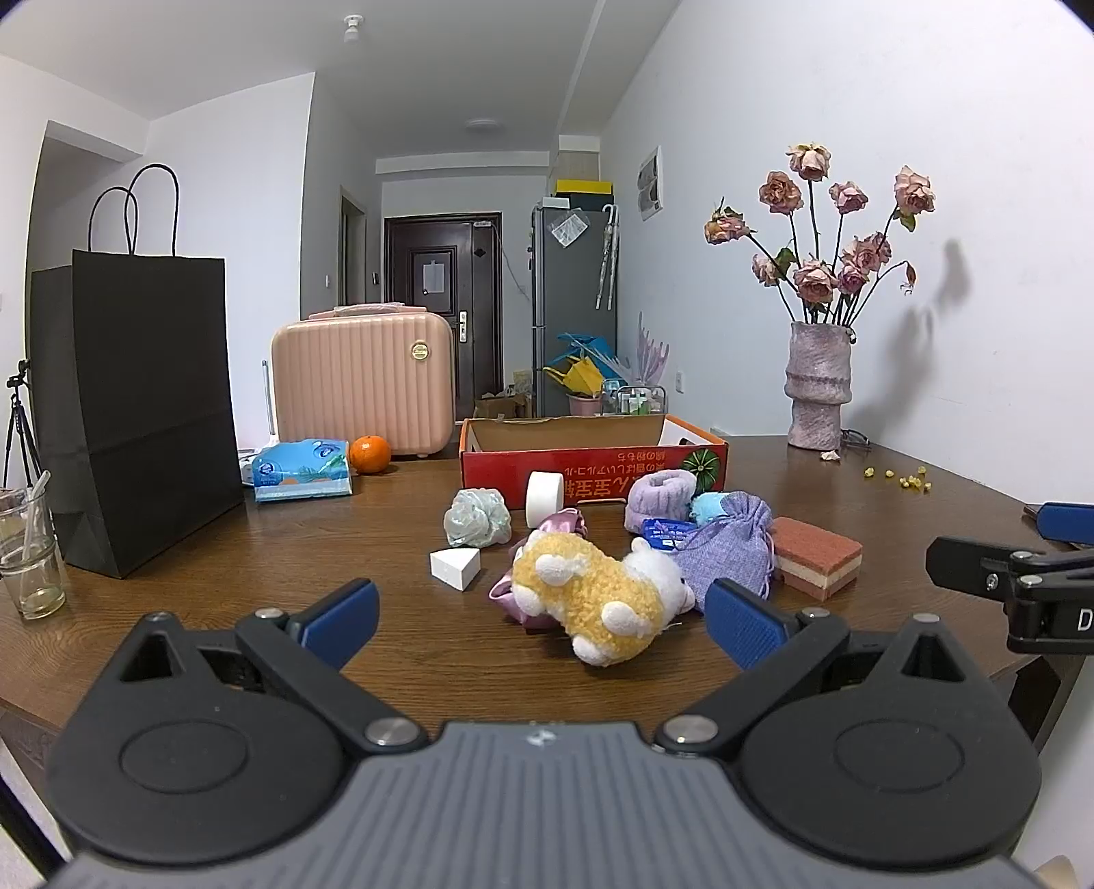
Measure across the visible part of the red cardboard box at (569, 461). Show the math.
Actual size ≈ 32.0 cm
Endpoints: (461, 464), (727, 458)
Size in the image = √((727 − 461)² + (464 − 458)²) = 266 px
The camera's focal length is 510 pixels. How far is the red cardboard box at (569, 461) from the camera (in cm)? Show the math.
Depth = focal length × actual size ÷ size in the image = 510 × 32.0 ÷ 266 = 61.4 cm
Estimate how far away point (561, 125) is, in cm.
333.8
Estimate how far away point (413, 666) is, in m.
0.304
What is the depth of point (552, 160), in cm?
402.7
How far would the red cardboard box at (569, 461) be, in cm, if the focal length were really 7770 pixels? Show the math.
Depth = focal length × actual size ÷ size in the image = 7770 × 32.0 ÷ 266 = 934.7 cm
